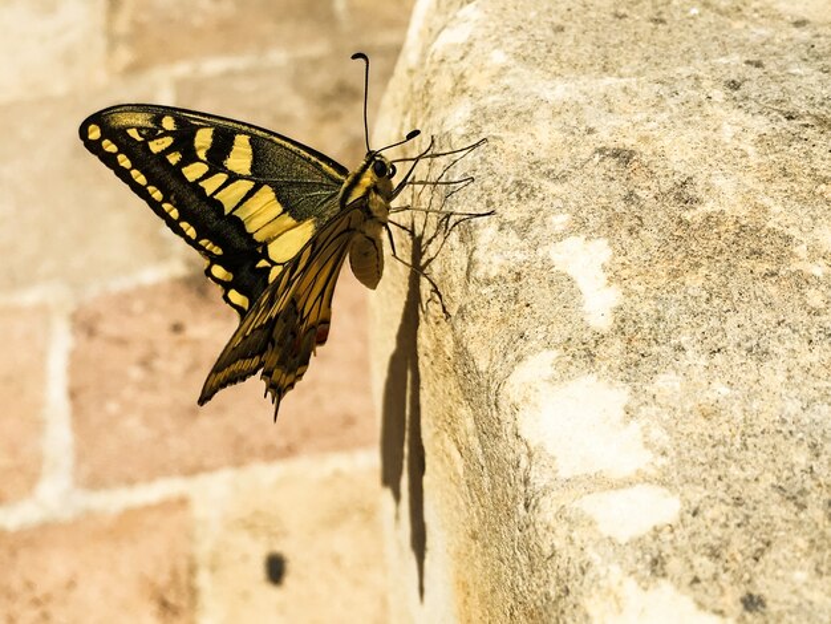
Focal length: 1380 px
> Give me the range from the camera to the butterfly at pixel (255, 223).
0.209 m
